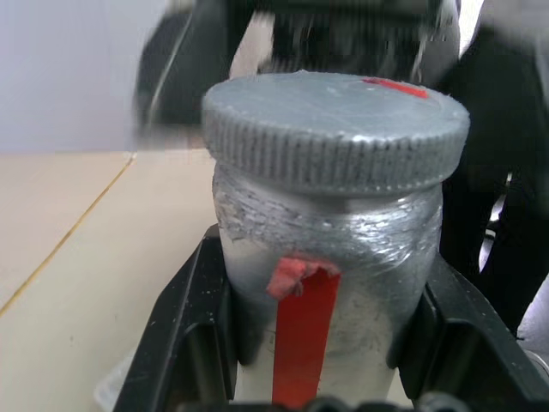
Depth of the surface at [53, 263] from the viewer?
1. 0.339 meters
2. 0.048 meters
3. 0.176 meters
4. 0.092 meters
1.
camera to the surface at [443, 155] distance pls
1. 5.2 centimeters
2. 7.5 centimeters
1.
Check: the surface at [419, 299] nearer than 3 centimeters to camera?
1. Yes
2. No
2.
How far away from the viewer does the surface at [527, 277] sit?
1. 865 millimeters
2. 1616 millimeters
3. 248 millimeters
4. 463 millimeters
1.
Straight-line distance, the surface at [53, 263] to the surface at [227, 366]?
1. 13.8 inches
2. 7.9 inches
1.
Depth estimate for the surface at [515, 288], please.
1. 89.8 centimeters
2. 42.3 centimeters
1.
